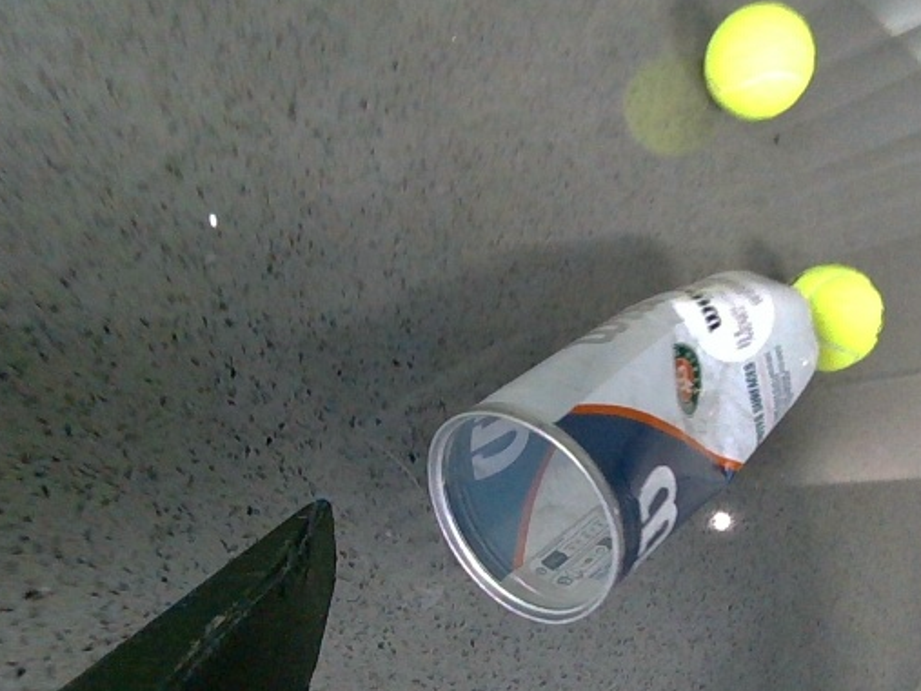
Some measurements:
Would a small pan to the right move the ball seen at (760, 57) closer to the edge of the picture?
no
Sweeping left in the camera image, does the gripper travel away from or toward the ball?
away from
